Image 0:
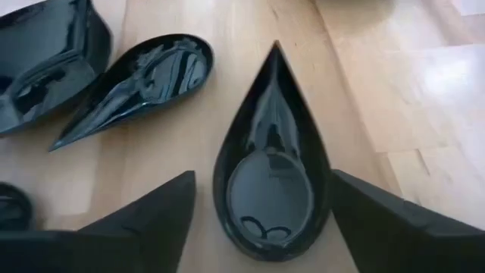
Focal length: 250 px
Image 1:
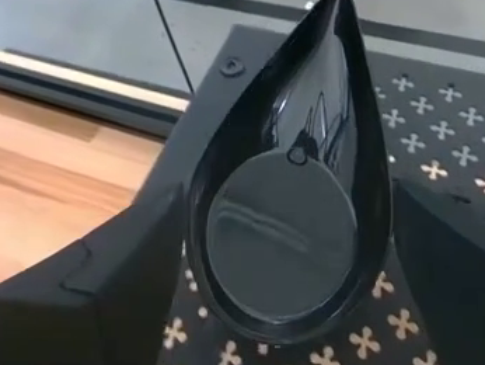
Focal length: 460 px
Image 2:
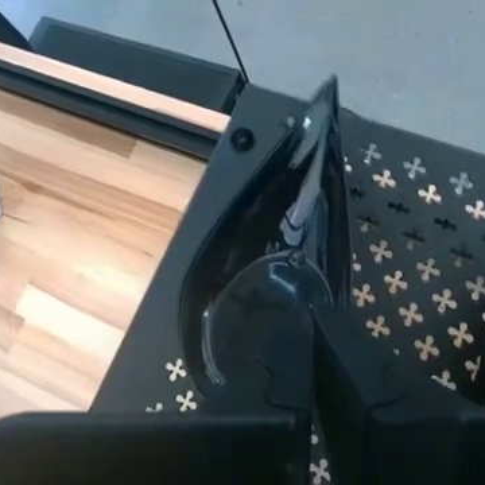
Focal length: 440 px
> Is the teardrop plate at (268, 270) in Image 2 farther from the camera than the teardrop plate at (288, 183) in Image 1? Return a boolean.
true
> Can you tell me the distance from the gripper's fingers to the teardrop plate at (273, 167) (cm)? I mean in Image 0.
1.1 cm
